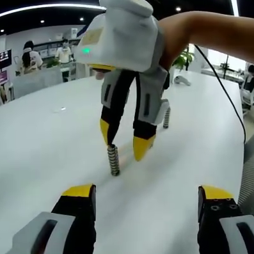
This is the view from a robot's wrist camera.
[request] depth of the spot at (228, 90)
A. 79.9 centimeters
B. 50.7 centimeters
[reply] A
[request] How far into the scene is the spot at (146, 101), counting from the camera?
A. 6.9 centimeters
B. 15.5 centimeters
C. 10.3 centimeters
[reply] B
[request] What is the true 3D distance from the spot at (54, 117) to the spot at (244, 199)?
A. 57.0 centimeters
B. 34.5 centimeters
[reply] A
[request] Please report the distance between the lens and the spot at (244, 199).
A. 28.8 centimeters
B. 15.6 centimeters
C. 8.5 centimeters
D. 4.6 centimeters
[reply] B
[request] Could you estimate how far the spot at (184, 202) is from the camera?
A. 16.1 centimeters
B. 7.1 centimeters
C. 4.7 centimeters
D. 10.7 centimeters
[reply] A
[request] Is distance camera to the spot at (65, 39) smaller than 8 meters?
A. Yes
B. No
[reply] A
